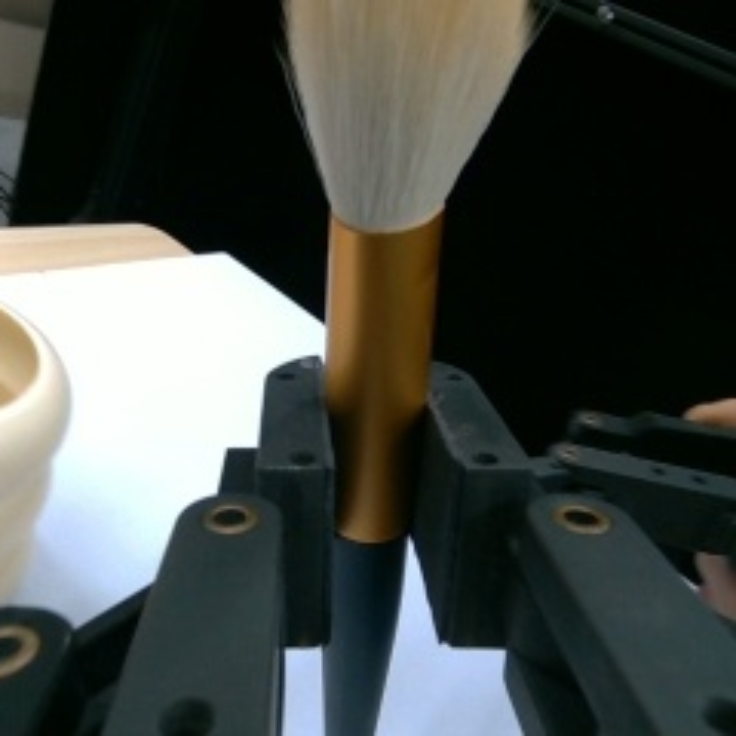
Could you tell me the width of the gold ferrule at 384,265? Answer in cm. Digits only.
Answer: 1.4
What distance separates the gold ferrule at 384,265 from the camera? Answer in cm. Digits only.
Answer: 8.2
